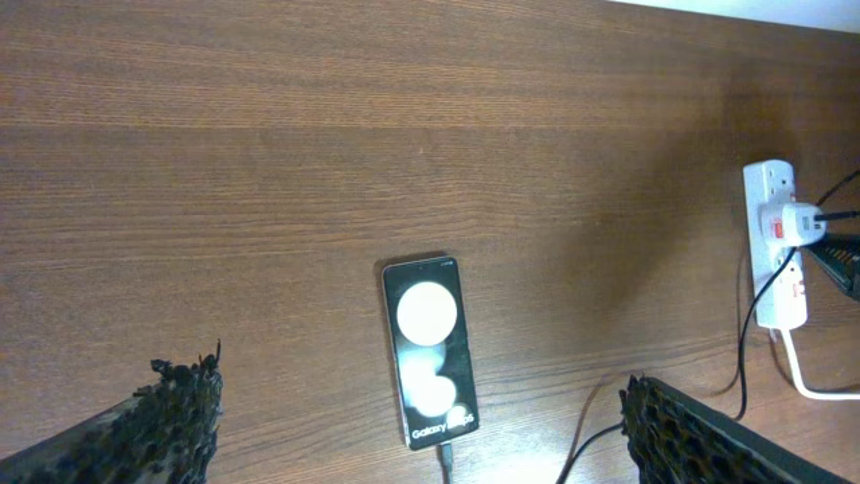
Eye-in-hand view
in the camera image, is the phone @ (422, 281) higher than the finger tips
Yes.
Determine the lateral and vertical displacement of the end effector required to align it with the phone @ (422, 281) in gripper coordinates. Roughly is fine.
Left 1cm; down 13cm.
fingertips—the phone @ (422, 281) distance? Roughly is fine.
About 30cm.
